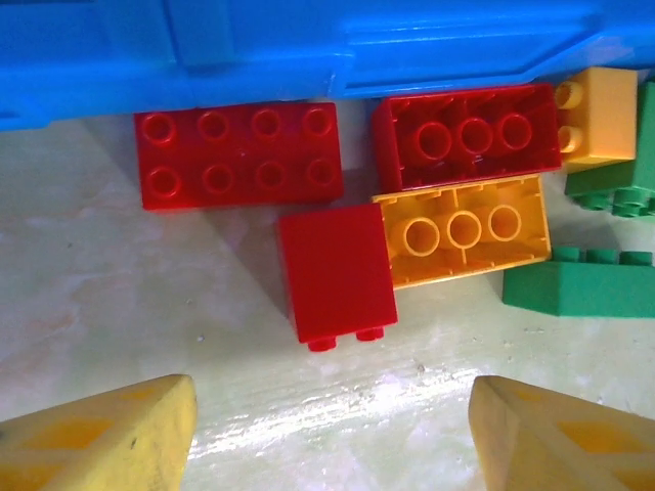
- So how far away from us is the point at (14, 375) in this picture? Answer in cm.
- ~13.3 centimetres.
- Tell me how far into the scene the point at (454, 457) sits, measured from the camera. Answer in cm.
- ~16.4 centimetres.
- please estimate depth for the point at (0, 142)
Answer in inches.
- ~5.2 inches.
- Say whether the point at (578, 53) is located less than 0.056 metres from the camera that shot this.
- No.
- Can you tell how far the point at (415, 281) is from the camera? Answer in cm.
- ~13.5 centimetres.
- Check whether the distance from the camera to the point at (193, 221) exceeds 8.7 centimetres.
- Yes.
